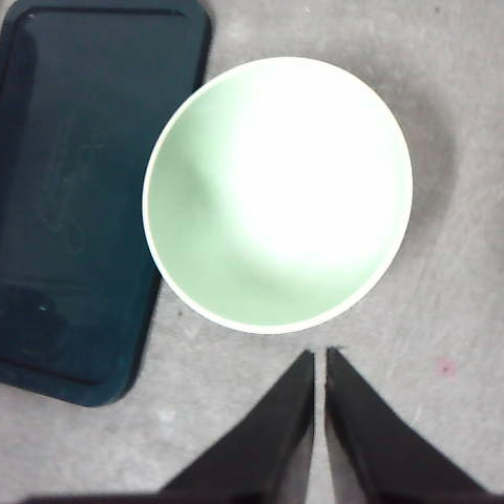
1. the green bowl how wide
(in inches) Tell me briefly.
About 5.4 inches, judging by the image.
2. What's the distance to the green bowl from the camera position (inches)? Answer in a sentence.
That's 11.4 inches.
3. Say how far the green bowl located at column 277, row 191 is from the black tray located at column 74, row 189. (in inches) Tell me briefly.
5.4 inches or so.
